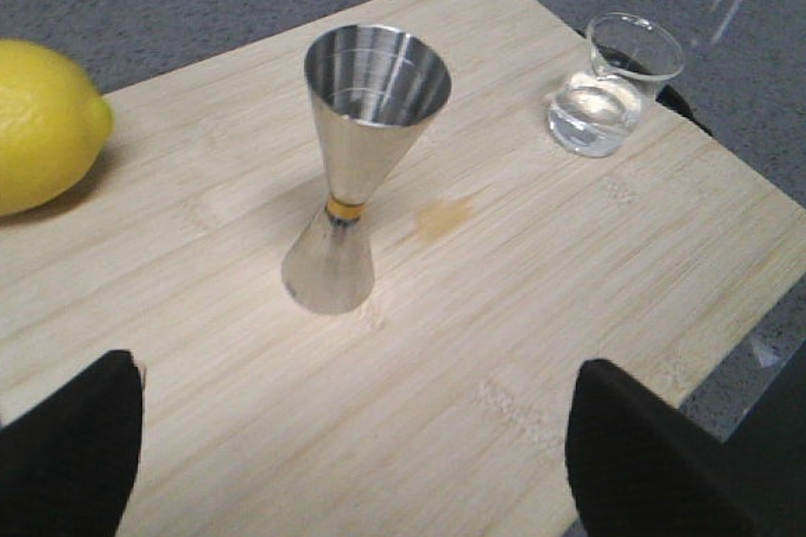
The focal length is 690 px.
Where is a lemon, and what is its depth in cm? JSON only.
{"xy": [3, 127], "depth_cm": 25.3}
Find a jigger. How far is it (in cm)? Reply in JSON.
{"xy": [354, 169], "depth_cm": 23.1}
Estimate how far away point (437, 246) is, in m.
0.324
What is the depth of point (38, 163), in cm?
26.3
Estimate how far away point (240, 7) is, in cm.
43.6
